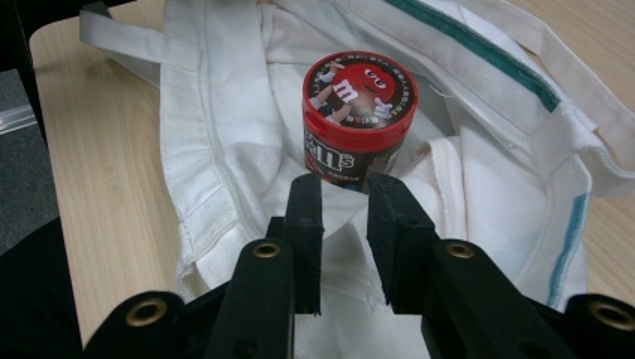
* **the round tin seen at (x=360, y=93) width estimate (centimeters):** 5.6
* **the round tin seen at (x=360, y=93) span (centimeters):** 8.1
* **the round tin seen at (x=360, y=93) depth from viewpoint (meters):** 0.175
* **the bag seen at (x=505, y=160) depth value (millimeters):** 189
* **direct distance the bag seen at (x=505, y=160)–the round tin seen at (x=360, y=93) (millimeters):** 94
